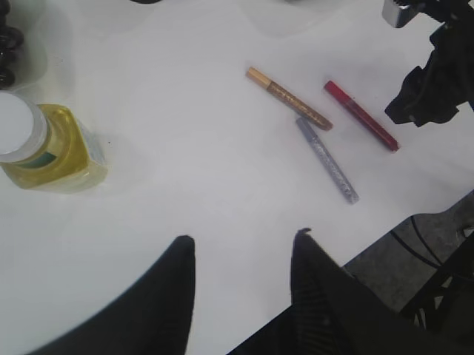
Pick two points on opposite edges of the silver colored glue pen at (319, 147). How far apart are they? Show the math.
Actual span ~ 12.9 cm
Endpoints: (299, 117), (355, 202)
Apparent span = sqrt((355 - 299)**2 + (202 - 117)**2) = 102 px
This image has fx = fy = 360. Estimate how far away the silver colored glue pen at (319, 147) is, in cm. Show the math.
Depth = focal length * actual span / apparent span = 360 * 12.9 / 102 = 45.5 cm
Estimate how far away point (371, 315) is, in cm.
7.4
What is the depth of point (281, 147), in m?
0.46
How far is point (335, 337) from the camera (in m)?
0.07
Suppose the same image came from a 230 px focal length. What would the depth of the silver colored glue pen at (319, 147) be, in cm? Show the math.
Depth = focal length * actual span / apparent span = 230 * 12.9 / 102 = 29.1 cm
